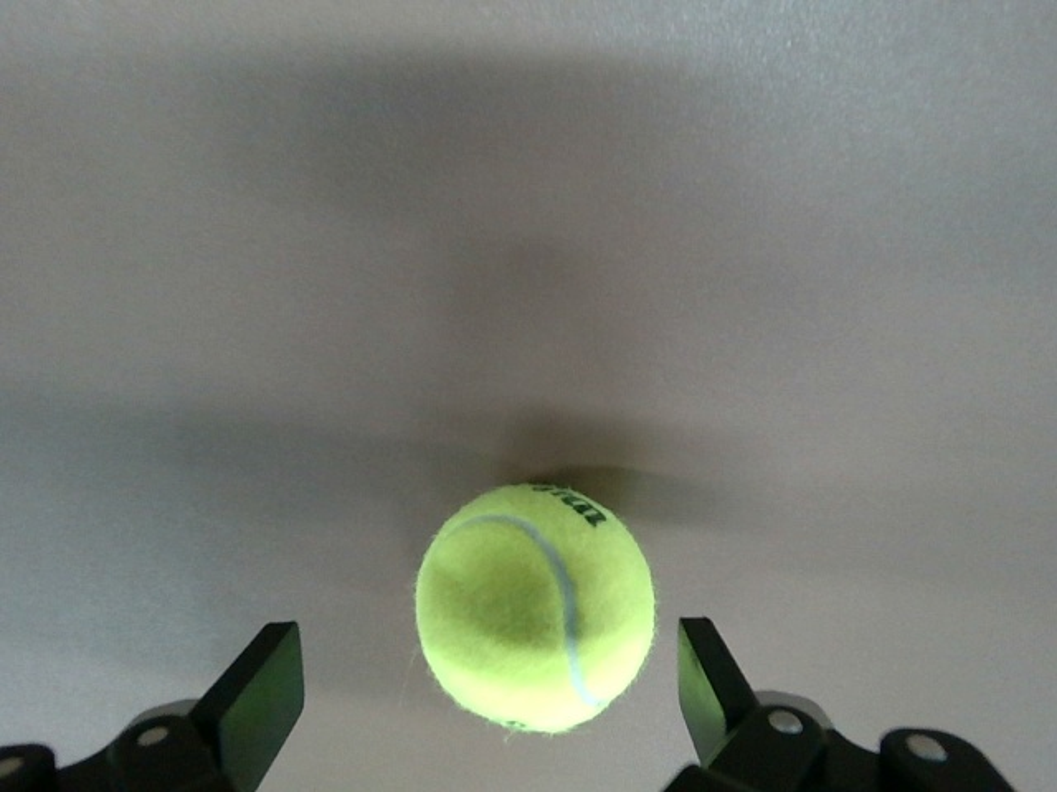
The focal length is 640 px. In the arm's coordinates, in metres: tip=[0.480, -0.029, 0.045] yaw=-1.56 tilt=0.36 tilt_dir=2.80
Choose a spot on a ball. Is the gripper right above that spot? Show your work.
Ball: pixel (537, 604)
Going straight down, the gripper lands at: (490, 631)
Gap right in the image: about 0.012 m
Gap up in the image: about 0.012 m
Image right, in the arm's axes = (cos(yaw), sin(yaw)) = (cos(-1.56), sin(-1.56)) = (0.011, -1.000)
Image up, in the arm's axes = (-sin(yaw), cos(yaw)) = (1.000, 0.011)
Move = gap right * image right + gap up * image up = 0.012 * (0.011, -1.000) + 0.012 * (1.000, 0.011) = (0.012, -0.012) m
New position = tip + move = (0.480, -0.029) + (0.012, -0.012) = (0.492, -0.041) m
Length of the move = sqrt(0.012^2 + (-0.012)^2) = 0.017 m
Lined up (within 0.02 m)? 0.017 < 0.02, so yes
